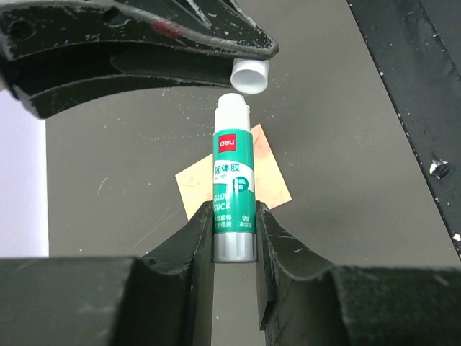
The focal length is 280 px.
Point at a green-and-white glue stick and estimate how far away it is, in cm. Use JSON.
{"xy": [234, 203], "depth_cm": 12.1}
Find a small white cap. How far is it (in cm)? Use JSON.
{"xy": [248, 77], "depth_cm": 15.4}
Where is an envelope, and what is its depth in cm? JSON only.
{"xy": [194, 180], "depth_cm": 43.1}
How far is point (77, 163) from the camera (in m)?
0.607
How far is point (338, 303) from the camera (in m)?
0.035
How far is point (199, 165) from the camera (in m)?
0.430
